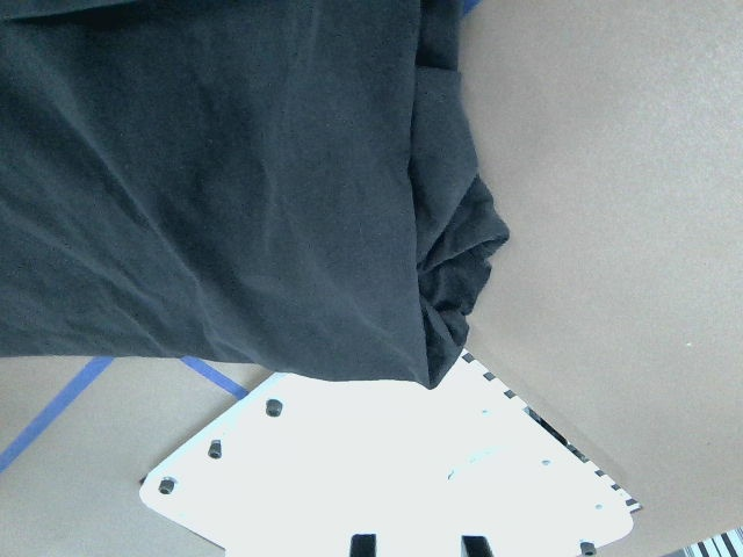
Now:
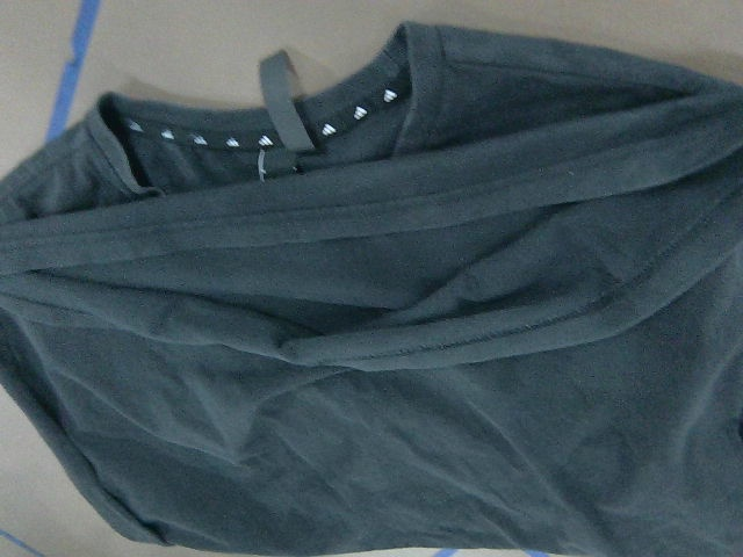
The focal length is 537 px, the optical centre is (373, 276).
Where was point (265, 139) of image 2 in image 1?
out of view
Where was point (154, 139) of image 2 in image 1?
out of view
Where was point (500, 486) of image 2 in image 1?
[124, 256]
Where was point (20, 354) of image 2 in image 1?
out of view
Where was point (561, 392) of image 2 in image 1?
[174, 90]
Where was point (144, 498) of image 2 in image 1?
out of view
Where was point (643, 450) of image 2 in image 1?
[281, 187]
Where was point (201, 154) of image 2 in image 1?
out of view
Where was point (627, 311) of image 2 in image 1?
out of view
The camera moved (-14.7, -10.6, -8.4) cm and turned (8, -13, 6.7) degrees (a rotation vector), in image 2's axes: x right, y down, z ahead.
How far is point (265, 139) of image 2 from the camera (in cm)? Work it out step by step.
Match in image 1: out of view, so can't triangulate
Estimated depth ≈ 30.2 cm
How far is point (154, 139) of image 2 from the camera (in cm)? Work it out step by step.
Match in image 1: out of view, so can't triangulate
Estimated depth ≈ 31.5 cm
